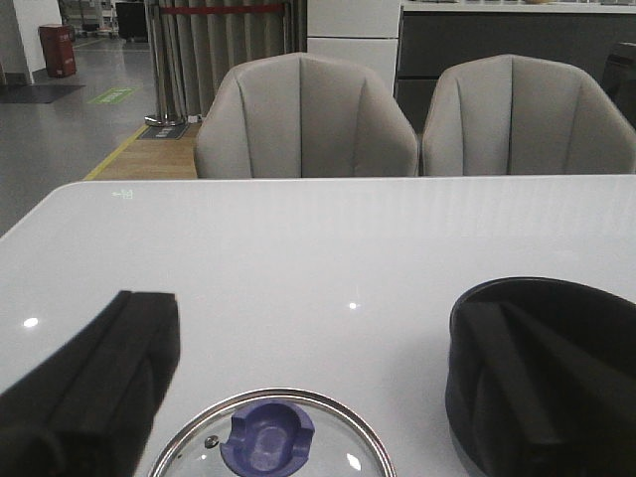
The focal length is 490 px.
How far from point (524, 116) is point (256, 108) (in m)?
0.64

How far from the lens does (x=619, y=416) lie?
0.08 meters

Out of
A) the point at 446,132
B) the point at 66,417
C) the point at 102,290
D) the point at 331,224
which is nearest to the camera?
the point at 66,417

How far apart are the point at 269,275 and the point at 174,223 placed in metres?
0.20

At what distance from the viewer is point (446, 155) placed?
3.673 ft

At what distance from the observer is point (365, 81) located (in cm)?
113.3

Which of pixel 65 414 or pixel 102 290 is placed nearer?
pixel 65 414

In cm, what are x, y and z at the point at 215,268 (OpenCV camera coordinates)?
(-12.8, 6.5, 60.3)

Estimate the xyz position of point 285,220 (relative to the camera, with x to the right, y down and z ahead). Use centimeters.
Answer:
(-5.0, 0.5, 72.7)

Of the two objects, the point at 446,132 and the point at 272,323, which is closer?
the point at 272,323

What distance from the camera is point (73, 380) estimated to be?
86 millimetres

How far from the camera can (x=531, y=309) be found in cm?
43.0

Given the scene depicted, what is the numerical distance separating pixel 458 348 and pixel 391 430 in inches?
12.27

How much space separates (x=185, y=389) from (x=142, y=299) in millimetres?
345

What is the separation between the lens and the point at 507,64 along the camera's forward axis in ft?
3.92

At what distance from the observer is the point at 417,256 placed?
2.091 ft

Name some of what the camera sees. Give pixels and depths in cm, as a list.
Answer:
- pot (467, 329): 10.6 cm

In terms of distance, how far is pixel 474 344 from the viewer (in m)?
0.10
